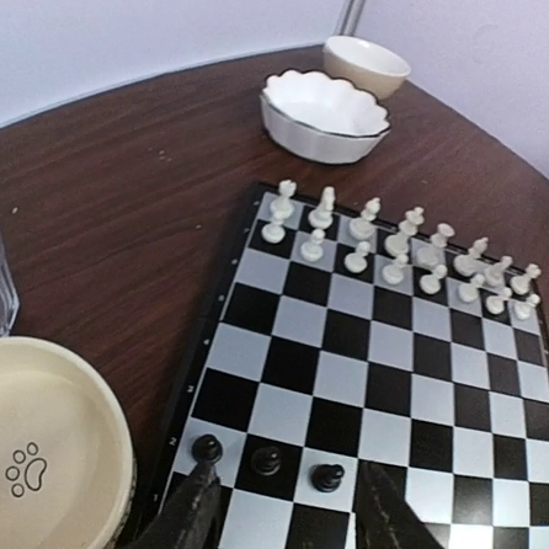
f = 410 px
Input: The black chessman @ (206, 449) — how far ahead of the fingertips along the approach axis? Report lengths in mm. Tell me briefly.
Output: Still 75 mm.
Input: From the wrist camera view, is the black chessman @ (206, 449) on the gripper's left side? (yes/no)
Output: yes
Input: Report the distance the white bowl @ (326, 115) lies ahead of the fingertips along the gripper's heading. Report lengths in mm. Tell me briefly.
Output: 424 mm more.
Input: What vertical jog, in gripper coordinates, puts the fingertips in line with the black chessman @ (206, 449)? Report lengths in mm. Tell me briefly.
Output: It's 78 mm down.
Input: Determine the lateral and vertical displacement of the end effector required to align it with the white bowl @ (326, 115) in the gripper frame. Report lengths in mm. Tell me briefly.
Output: Move the gripper 43 mm right and 57 mm up.
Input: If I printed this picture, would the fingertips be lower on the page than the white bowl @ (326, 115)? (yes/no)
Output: Yes.
